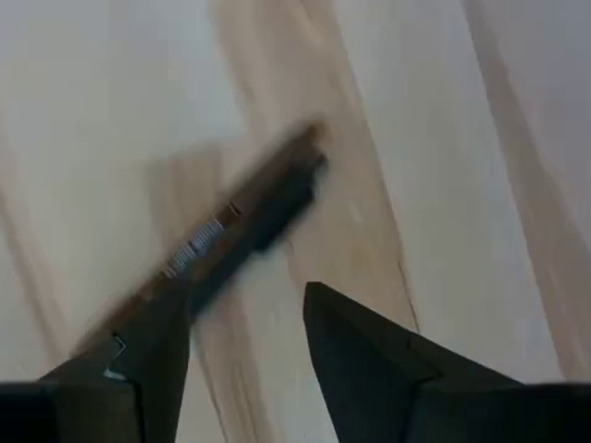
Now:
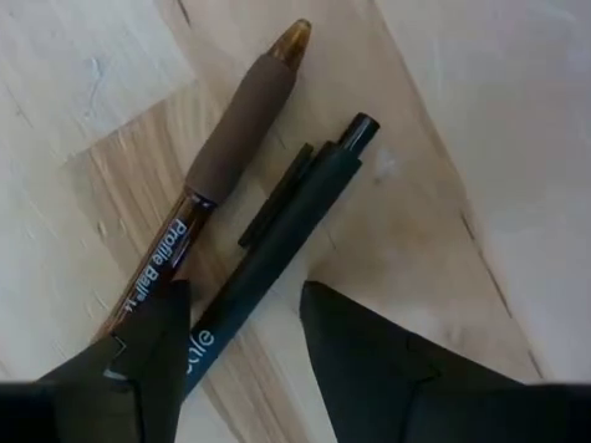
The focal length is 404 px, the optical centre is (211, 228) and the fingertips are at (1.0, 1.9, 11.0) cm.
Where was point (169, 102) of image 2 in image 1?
[224, 147]
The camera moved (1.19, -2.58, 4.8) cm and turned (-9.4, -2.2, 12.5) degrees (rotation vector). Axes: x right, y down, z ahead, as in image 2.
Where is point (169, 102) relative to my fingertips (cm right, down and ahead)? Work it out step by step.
In image 1: (224, 147)
Lens distortion: small
Without the rotation = (224, 147) rotated by (9.4, 2.2, -12.5) degrees = (214, 73)
Disparity in x = 214 - 169 = 45 px
Pixels from centre = 214 - 211 = 3 px
Depth = (focal length · move right - pixels from centre · move ahead) / disparity = (404 · 1.19 - 3 · 4.8) / 45 = (480.76 - 14.4) / 45 = 466.36 / 45 = 10.4 cm
Right of the camera = (x - centre x) · depth / focal length = (169 - 211) · 10.4 / 404 = -1.1 cm
Down from the camera = (y - centre y) · depth / focal length = (102 - 228) · 10.4 / 404 = -3.2 cm
Offset = (right, down, depth) - fingertips = (-1.1, -3.2, 10.4) - (1.0, 1.9, 11.0) = (-2.1, -5.1, -0.6) cm
If I closed now, would that point be between the fingertips? no
